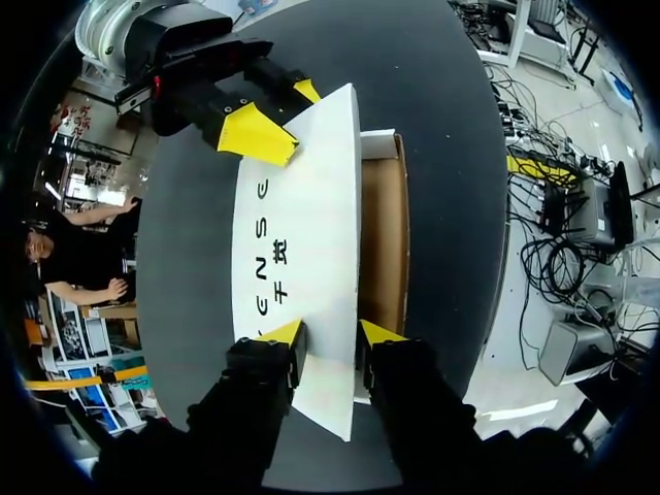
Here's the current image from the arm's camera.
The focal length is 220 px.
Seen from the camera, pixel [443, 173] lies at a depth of 155 millimetres.
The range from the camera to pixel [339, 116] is 98 millimetres.
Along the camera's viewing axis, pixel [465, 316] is 142 millimetres out.
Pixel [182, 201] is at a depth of 294 millimetres.
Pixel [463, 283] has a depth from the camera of 145 millimetres.
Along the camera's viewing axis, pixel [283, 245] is 122 millimetres out.
